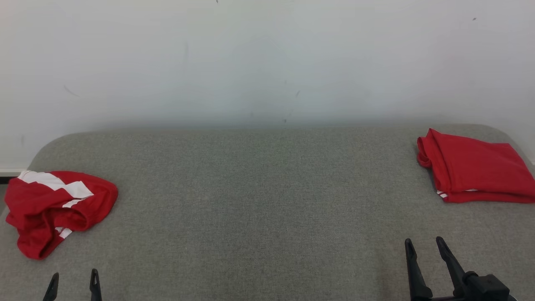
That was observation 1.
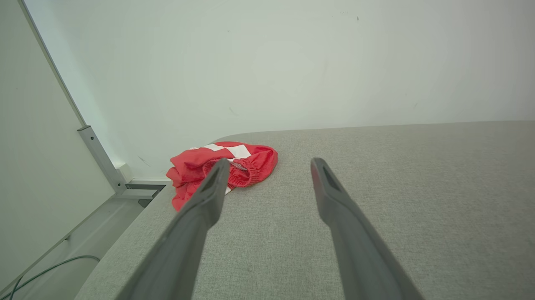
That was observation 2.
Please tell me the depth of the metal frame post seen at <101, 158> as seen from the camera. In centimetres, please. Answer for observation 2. The camera is 80 cm from the metal frame post seen at <101, 158>.
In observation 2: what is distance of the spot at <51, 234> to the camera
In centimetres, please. It's roughly 65 cm from the lens.
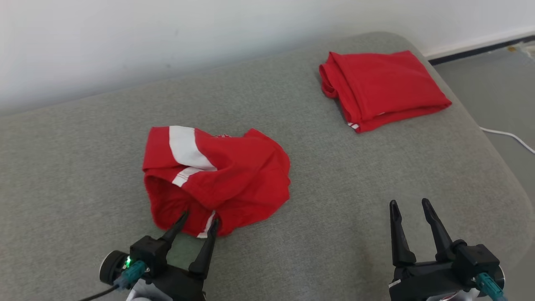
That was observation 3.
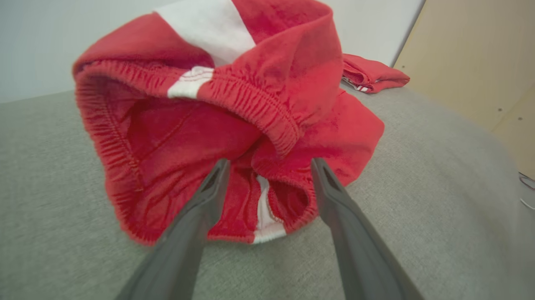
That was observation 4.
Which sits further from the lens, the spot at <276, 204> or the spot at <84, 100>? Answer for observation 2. The spot at <84, 100> lies farther out.
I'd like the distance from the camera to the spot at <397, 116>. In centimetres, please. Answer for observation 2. I'd say 63 cm.
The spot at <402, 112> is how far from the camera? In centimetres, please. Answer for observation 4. Looks like 37 cm.
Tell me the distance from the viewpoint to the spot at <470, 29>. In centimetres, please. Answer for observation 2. 49 cm or so.
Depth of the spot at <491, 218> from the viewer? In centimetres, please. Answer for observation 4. It's roughly 22 cm from the lens.
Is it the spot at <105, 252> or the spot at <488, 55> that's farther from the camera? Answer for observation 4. That would be the spot at <488, 55>.
